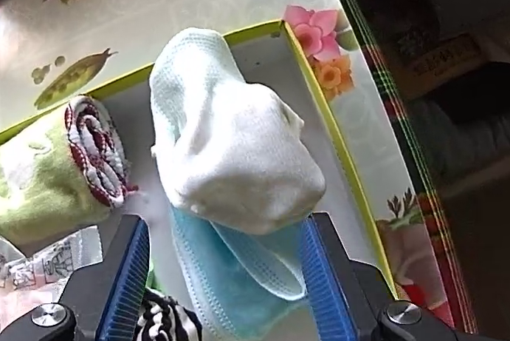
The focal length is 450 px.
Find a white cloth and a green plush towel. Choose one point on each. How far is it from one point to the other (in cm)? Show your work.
White cloth: at (236, 166), depth ≈ 15.7 cm
Green plush towel: at (56, 179), depth ≈ 19.0 cm
Offset across the image ≈ 7.9 cm
Depth offset = 19.0 − 15.7 = 3.3 cm
Straight-line distance = √(offset across the image² + depth offset²) = √(7.9² + 3.3²) = 8.6 cm
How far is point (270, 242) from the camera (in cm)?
16.6
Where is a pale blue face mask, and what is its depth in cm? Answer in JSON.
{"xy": [244, 282], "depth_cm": 17.2}
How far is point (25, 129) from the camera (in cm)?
21.1
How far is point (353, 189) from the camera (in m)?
0.170
